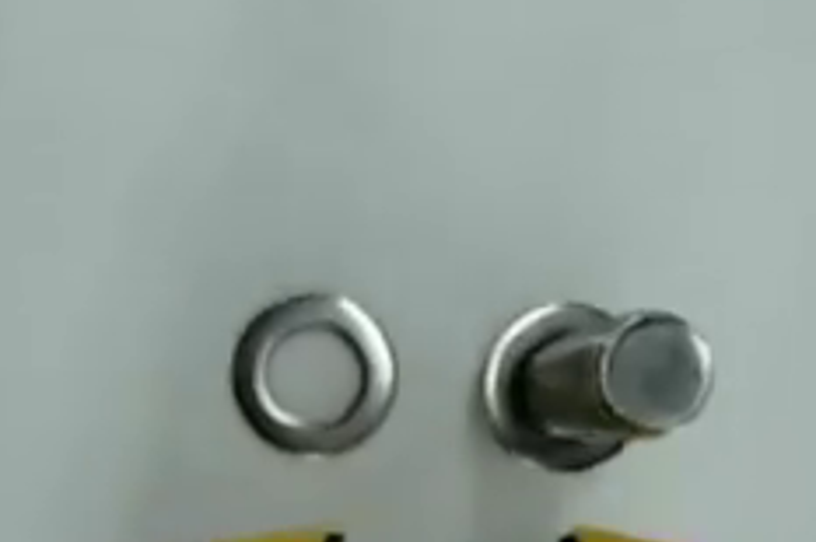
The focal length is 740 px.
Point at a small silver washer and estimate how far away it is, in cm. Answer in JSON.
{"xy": [334, 316], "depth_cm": 16.1}
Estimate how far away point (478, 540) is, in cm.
15.0
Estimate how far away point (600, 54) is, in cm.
18.4
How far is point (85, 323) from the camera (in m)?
0.16
